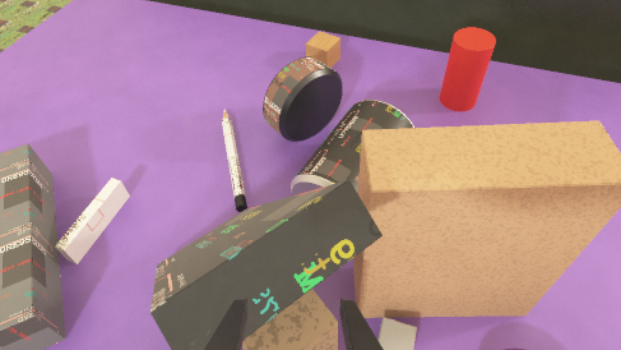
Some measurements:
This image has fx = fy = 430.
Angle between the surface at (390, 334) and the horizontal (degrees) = 0
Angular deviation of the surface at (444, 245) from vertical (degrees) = 0
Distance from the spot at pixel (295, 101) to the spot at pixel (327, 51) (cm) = 13.5
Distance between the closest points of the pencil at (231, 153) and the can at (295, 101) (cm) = 4.2
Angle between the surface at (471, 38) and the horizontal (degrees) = 0
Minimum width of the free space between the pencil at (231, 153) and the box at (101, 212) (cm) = 10.2
